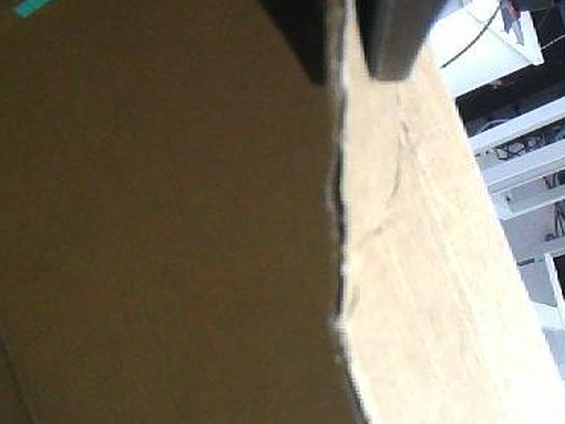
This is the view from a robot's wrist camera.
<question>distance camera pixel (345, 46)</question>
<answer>about 10 cm</answer>
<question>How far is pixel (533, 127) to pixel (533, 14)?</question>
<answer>about 32 cm</answer>
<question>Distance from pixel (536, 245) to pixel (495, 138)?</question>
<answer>about 100 cm</answer>
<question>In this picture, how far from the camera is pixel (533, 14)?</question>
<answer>about 206 cm</answer>
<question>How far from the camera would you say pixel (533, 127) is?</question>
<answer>about 203 cm</answer>
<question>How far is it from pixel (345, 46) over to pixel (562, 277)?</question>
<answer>about 318 cm</answer>
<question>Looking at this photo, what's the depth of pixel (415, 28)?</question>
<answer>about 10 cm</answer>
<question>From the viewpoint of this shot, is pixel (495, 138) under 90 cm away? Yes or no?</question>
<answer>no</answer>
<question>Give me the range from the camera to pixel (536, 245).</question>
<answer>about 295 cm</answer>
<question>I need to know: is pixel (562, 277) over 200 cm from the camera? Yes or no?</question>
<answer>yes</answer>
